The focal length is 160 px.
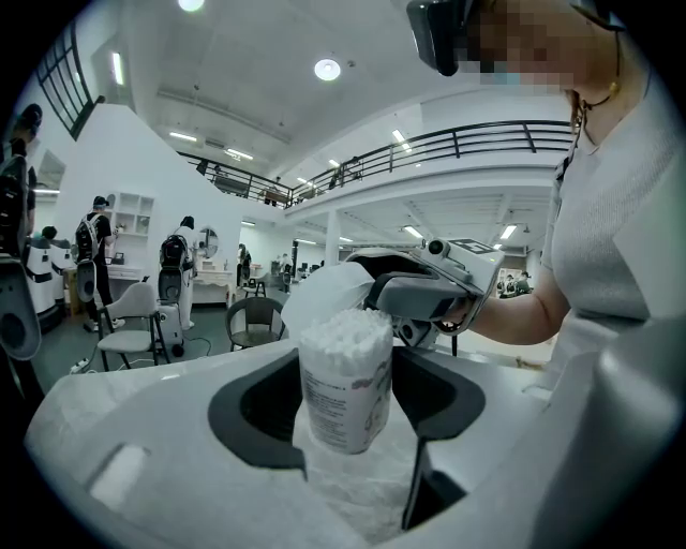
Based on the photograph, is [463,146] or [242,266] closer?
[463,146]

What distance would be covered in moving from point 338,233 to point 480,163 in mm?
3064

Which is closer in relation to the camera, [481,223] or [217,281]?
[217,281]

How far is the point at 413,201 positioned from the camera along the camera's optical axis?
311.8 cm

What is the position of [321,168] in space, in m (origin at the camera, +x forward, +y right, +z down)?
(6.905, -1.212, -4.766)

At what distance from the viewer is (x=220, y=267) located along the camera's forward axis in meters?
2.62

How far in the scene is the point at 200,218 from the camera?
229.8cm

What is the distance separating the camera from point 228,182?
12.429 ft

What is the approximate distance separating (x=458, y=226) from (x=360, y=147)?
4.56m

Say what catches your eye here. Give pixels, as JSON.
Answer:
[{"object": "clear cotton swab container", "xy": [343, 375]}, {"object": "pale lid", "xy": [325, 293]}]

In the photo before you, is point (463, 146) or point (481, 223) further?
point (481, 223)

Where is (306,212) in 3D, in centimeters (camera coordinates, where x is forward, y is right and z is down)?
(450.7, -118.4, -165.5)

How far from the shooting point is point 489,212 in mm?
2752

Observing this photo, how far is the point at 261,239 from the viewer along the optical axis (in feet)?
17.69

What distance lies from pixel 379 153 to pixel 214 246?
419.3 cm

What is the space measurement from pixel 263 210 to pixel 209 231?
2.51 m

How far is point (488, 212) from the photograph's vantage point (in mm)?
2758

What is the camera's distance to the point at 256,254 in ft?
17.48
